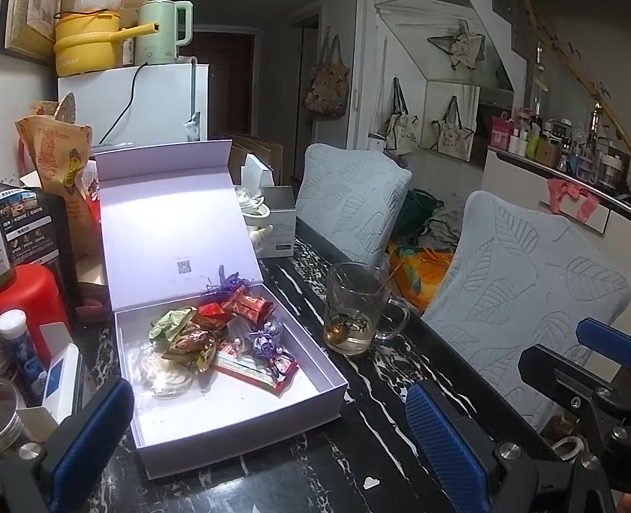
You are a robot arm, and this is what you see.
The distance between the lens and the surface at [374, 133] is 213.8 cm.
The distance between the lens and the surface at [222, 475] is 26.7 cm.
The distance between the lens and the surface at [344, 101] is 217.4 cm.
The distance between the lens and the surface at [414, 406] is 10.7 cm.
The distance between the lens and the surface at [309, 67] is 289.0 cm.
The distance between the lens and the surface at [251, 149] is 124.4 cm.
